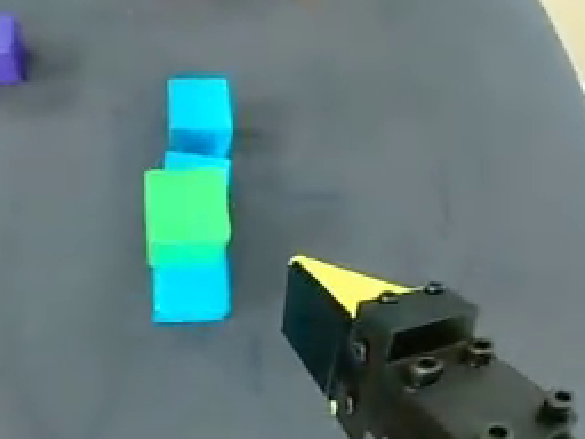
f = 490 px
From where this photo was taken, how far away is pixel (x=113, y=129) (mm)? Return JSON.

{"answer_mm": 242}

Which of pixel (x=85, y=435) or pixel (x=23, y=177) is the shorter distance from the camera? Return JSON.

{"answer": "pixel (x=85, y=435)"}

Who's closer to the camera, pixel (x=437, y=90) or pixel (x=87, y=78)? Return JSON.

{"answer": "pixel (x=87, y=78)"}

pixel (x=108, y=348) or pixel (x=316, y=204) nearer to camera
Return JSON.

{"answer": "pixel (x=108, y=348)"}

Pixel (x=437, y=90) and pixel (x=87, y=78): distance (mm)? Return JSON.

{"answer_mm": 225}

